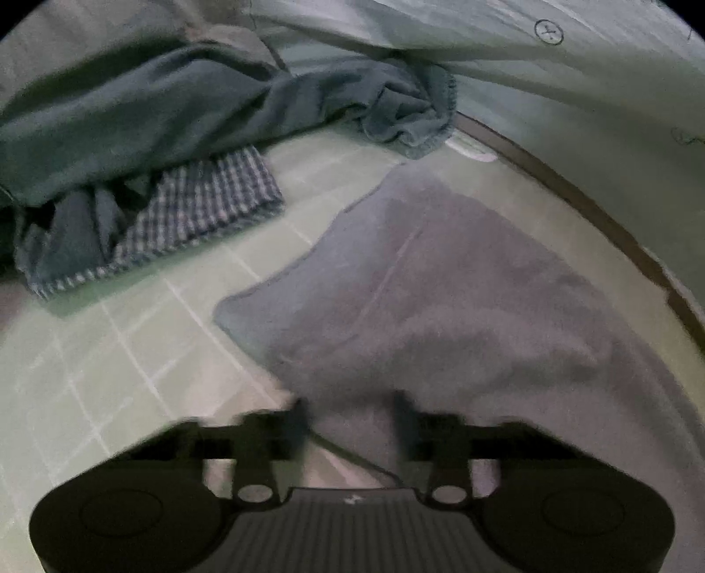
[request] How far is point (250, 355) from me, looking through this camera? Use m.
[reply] That's 0.181 meters.
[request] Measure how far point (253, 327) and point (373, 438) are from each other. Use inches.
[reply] My estimate is 3.7 inches.
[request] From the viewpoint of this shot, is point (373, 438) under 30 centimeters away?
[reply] yes
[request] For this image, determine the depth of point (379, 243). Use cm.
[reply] 23.9 centimeters, roughly.
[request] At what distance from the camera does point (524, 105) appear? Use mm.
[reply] I'd say 259 millimeters.
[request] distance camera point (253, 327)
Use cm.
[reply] 18.9 centimeters, roughly.
